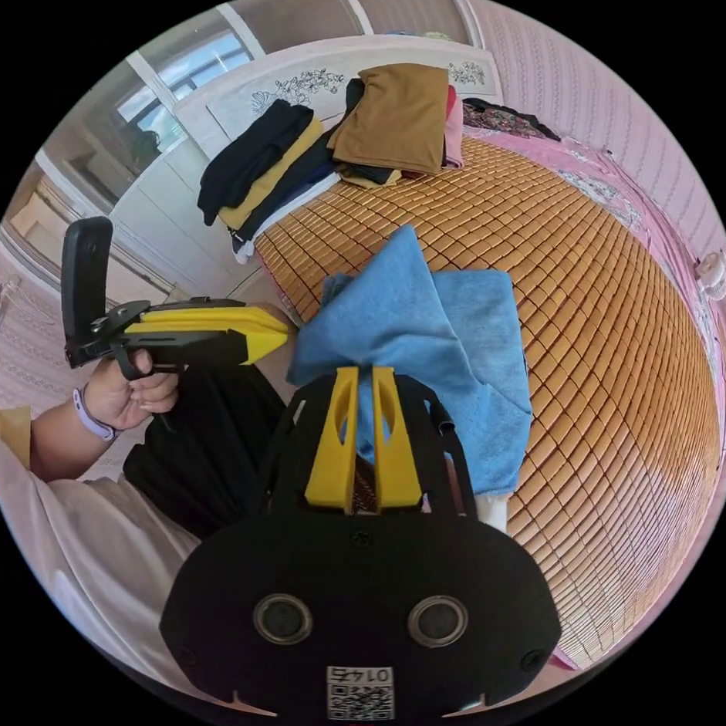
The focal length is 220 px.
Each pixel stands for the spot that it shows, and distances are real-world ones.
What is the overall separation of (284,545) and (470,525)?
4.8 centimetres

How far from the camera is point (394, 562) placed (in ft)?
0.12

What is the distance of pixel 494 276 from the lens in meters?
0.19

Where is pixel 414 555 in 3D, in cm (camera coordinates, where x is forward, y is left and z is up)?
(3.8, -1.2, -4.5)

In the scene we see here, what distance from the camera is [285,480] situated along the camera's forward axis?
0.06m

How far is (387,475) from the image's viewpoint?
0.209 ft

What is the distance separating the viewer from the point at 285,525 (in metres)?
0.04

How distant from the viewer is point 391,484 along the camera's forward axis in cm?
6.1

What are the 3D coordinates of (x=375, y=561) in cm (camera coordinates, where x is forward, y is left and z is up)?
(3.7, -0.3, -4.5)

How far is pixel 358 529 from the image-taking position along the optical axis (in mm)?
45

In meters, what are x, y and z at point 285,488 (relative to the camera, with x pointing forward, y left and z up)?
(0.059, 0.024, -0.039)

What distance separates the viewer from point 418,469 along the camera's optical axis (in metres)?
0.07

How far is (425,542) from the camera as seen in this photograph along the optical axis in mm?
41
